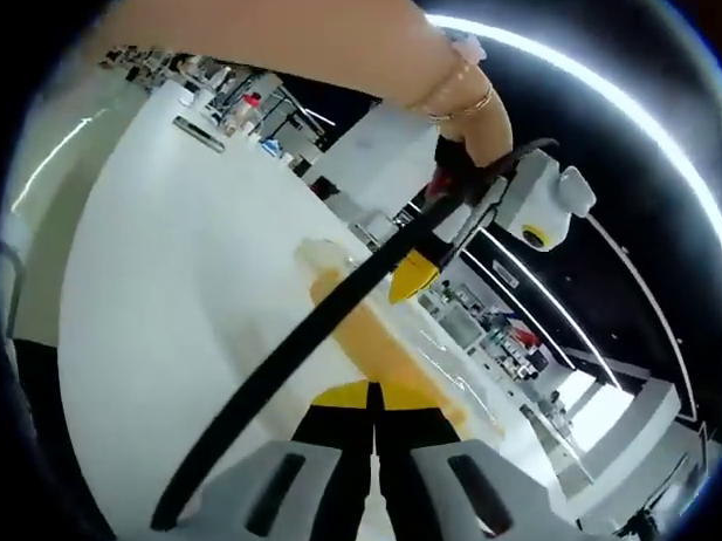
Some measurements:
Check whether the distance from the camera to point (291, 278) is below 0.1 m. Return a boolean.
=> false
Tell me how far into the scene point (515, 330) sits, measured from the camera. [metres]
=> The depth is 4.142 m.
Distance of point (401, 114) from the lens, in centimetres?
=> Maybe 292.6 cm.
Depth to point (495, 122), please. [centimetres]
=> Point (495, 122) sits about 14.2 cm away.
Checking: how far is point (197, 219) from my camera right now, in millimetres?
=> Close to 216 mm.
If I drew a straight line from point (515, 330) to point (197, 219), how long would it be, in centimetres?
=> Straight line: 524.6 cm.
